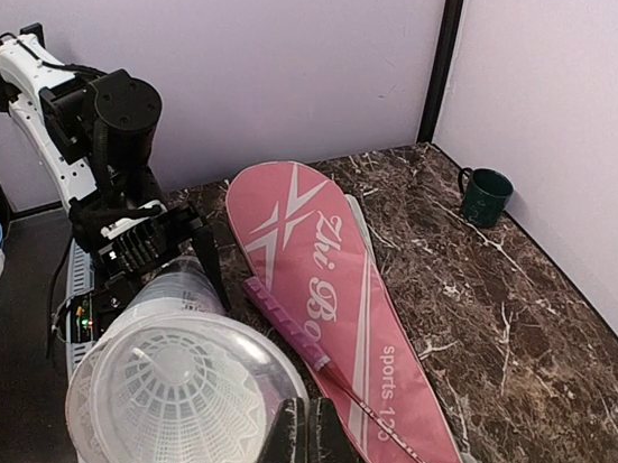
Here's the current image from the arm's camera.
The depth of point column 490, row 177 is 703 millimeters.
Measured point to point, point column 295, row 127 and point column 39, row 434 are 736 millimeters apart.
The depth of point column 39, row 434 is 366 millimeters.
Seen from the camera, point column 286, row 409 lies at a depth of 85 millimeters.
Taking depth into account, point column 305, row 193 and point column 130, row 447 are 639 millimeters apart.
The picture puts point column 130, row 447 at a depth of 97 millimeters.
